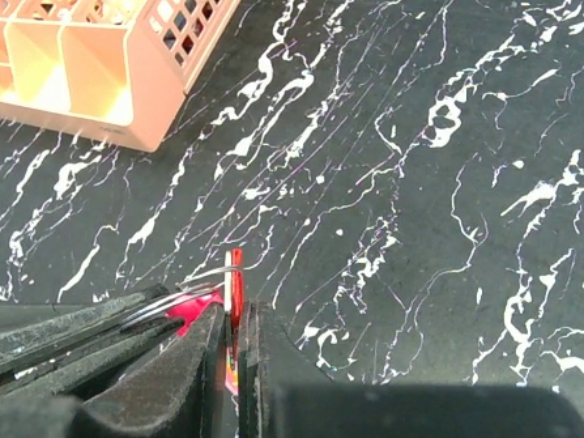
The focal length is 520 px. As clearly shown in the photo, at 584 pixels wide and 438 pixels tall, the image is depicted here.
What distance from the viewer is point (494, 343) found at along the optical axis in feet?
0.99

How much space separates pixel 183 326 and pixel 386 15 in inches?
15.06

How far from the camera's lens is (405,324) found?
1.061 ft

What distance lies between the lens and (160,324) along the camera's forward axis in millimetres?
138

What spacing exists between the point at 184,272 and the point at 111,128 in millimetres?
156

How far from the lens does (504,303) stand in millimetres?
311

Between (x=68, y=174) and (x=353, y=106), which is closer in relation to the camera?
(x=353, y=106)

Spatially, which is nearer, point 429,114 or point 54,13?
point 429,114

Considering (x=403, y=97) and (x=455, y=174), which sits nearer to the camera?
(x=455, y=174)

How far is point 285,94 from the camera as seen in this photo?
1.463 feet

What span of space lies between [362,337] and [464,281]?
7.3cm

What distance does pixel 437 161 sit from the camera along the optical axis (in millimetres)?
370

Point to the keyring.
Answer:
(200, 285)

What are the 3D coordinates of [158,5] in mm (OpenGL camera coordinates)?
(-113, 179, -437)

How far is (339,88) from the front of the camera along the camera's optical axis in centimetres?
43.1

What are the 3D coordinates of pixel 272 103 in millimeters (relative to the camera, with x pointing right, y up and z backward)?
(-17, 98, -446)

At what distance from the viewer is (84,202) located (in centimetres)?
46.9

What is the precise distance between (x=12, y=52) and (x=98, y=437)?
546 millimetres
